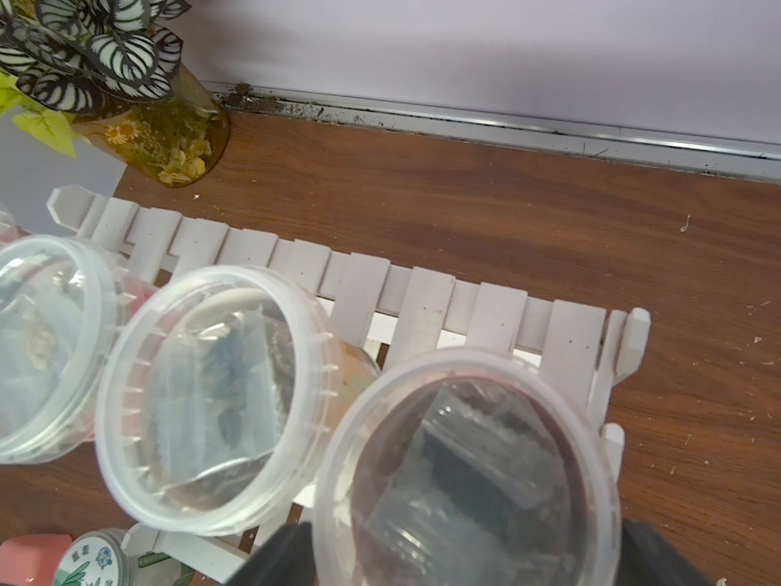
To point right at the lid near (28, 330), I need to shift 14 cm left and 2 cm up.
The remaining forward travel before the fingers are even with the lid near (28, 330) is 5 cm.
